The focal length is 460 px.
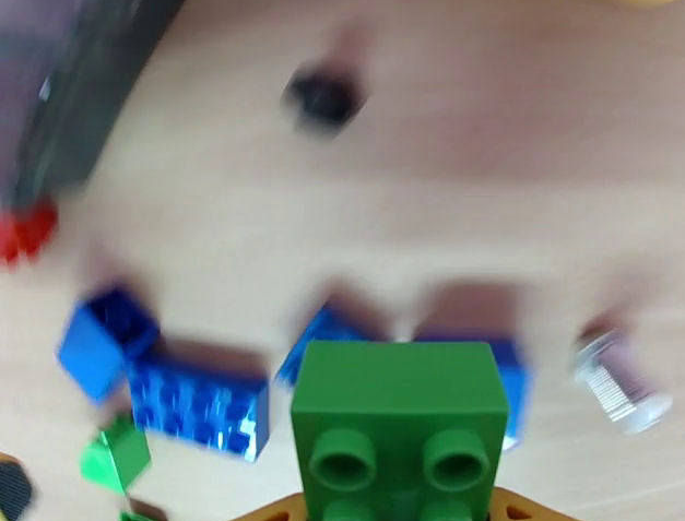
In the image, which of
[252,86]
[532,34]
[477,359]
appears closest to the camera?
[477,359]

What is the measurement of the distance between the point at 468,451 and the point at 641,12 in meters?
0.177

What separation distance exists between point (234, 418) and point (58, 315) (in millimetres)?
124

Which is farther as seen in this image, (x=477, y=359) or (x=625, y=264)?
(x=625, y=264)

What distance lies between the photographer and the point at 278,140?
0.561ft

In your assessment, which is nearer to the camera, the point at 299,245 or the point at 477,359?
the point at 477,359

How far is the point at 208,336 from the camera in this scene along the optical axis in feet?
0.635

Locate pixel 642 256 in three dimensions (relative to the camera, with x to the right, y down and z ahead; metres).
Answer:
(0.116, -0.003, 0.151)

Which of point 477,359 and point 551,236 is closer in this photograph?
point 477,359

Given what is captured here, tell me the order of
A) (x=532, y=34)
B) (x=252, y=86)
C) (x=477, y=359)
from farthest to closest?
(x=252, y=86)
(x=532, y=34)
(x=477, y=359)

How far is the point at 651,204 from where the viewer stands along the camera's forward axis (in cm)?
14.6

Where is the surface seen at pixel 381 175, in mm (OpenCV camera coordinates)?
(14, -31, 166)

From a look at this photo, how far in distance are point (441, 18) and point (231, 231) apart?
11.6 cm

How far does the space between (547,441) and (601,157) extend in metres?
0.121

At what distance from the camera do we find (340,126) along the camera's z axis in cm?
16.1

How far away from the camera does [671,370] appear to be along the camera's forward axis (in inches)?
6.12

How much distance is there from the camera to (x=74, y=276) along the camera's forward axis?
204 mm

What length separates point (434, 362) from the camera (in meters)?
0.072

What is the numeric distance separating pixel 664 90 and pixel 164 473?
30.2 cm

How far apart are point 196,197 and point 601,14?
17.8 cm

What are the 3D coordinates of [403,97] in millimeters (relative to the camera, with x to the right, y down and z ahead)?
(21, -59, 159)

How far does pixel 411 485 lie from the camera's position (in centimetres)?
6.5

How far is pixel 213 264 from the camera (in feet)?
0.611
